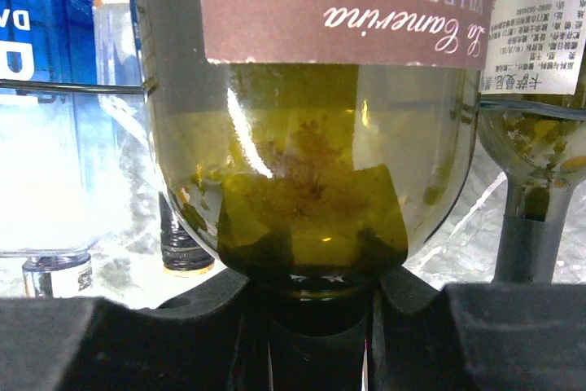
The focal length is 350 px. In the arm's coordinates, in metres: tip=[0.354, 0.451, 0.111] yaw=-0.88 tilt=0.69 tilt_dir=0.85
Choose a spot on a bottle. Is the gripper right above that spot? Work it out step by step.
Bottle: pixel (313, 138)
Spot straight below the gripper: (324, 238)
Offset right in the picture ≈ 0.010 m (measured in the arm's xy plane; from this camera angle, the point appears left of the landing spot)
Offset up in the picture ≈ 0.044 m
Picture right, in the arm's axes = (cos(yaw), sin(yaw)) = (cos(-0.88), sin(-0.88)) = (0.637, -0.771)
Picture up, in the arm's axes = (-sin(yaw), cos(yaw)) = (0.771, 0.637)
Move = offset right × picture right + offset up × picture up = 0.010 × (0.637, -0.771) + 0.044 × (0.771, 0.637) = (0.040, 0.020) m
Goal = tip + move = (0.354, 0.451) + (0.040, 0.020) = (0.394, 0.471) m
Distance to move = √(0.040² + 0.020²) = 0.045 m
Lined up (within 0.02 m)? 0.045 ≥ 0.02, so no
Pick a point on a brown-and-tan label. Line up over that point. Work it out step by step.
Brown-and-tan label: pixel (429, 32)
Spot straight below the gripper: (324, 238)
Offset right in the picture ≈ 0.032 m
Offset up in the picture ≈ 0.063 m
Picture right, in the arm's axes = (cos(yaw), sin(yaw)) = (cos(-0.88), sin(-0.88)) = (0.637, -0.771)
Picture up, in the arm's axes = (-sin(yaw), cos(yaw)) = (0.771, 0.637)
Move = offset right × picture right + offset up × picture up = 0.032 × (0.637, -0.771) + 0.063 × (0.771, 0.637) = (0.069, 0.015) m
Goal = tip + move = (0.354, 0.451) + (0.069, 0.015) = (0.423, 0.466) m
Distance to move = √(0.069² + 0.015²) = 0.071 m
Already lined up (within 0.02 m)? 0.071 ≥ 0.02, so no
